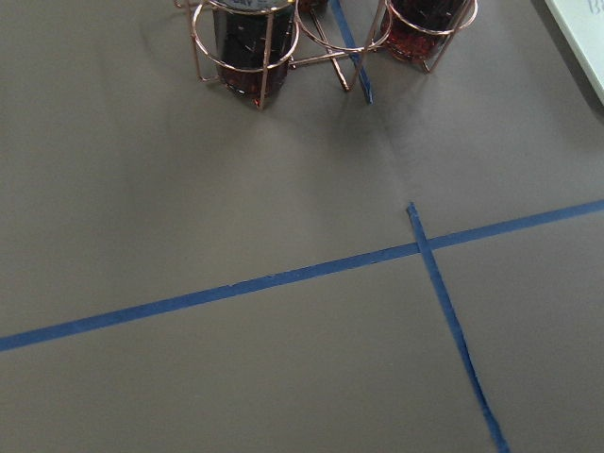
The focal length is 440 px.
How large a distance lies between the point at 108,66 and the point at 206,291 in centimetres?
22.6

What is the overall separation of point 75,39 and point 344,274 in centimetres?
32.4

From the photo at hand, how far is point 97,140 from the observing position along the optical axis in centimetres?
37.0

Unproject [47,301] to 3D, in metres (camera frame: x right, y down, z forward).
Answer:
(-0.187, 0.053, 0.321)

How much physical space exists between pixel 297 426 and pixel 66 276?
0.667 ft

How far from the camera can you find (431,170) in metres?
0.398

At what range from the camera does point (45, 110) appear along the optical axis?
14.68 inches

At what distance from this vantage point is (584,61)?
45.8 cm

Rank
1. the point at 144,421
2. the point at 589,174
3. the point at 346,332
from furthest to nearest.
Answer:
1. the point at 589,174
2. the point at 346,332
3. the point at 144,421

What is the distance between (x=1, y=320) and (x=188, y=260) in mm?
136

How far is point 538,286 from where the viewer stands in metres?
0.371

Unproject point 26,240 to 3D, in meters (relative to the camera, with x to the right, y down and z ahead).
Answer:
(-0.210, 0.008, 0.334)

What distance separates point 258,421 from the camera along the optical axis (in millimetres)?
311

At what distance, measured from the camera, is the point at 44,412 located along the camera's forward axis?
297 mm

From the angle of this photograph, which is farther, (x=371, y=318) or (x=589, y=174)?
(x=589, y=174)

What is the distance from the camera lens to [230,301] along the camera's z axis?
1.107 ft

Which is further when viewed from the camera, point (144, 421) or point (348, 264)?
point (348, 264)

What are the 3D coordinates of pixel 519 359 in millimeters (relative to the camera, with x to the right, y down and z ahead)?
(172, 103, 348)

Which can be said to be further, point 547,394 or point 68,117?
point 68,117

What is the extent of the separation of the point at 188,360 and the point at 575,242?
1.130ft

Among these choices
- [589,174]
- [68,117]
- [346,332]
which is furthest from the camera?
[589,174]

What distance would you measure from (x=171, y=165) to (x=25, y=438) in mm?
221

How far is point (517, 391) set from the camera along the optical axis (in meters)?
0.339
